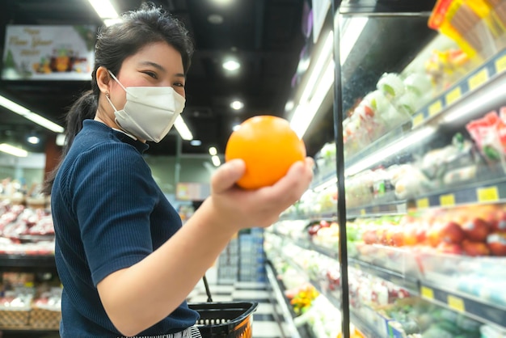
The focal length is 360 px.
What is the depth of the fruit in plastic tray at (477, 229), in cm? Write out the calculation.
Opposite edges: (462, 228), (489, 228)
Actual size ≈ 7.3 cm
Size in pixels = 489 − 462 = 27 px
Depth = focal length × actual size / size in pixels = 360 × 7.3 / 27 = 97.3 cm
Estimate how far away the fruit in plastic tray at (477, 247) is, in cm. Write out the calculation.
Opposite edges: (461, 246), (489, 251)
Actual size ≈ 7.6 cm
Size in pixels = √((489 − 461)² + (251 − 246)²) = 28 px
Depth = focal length × actual size / size in pixels = 360 × 7.6 / 28 = 97.7 cm
